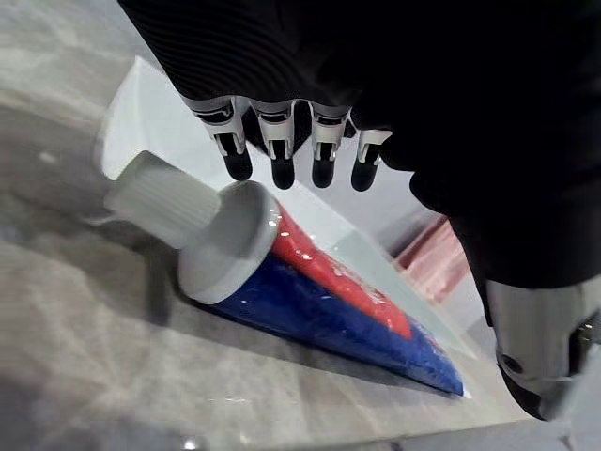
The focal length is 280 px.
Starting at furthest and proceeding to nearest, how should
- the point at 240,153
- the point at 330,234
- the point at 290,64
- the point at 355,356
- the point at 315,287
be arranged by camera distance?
the point at 330,234
the point at 240,153
the point at 355,356
the point at 315,287
the point at 290,64

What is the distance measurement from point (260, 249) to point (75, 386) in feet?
0.136

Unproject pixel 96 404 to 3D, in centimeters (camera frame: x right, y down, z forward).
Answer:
(-3.5, 2.8, 4.6)

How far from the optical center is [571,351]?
7.5 cm

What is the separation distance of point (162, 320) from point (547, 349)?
10.0cm

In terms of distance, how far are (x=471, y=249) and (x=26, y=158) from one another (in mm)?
121

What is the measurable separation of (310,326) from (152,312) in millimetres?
48

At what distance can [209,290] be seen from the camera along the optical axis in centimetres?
7.0

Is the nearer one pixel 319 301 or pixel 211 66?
pixel 211 66

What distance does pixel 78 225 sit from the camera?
0.229 ft

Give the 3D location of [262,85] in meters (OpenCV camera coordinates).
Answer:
(-0.013, -0.041, 0.079)

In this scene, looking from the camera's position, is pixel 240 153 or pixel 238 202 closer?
pixel 238 202

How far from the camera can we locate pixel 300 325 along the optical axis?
9.2 cm

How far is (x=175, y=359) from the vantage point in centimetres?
6.2

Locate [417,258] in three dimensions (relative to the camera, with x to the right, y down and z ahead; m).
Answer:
(0.324, 0.073, 0.847)

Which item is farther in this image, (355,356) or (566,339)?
(355,356)

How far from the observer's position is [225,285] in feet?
0.227

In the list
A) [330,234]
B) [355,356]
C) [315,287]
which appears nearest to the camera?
[315,287]

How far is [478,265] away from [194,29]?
89mm

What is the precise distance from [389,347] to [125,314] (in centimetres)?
12.7

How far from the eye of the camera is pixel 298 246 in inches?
3.37

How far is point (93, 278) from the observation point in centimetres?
6.1

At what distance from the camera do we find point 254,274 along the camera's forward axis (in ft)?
0.246
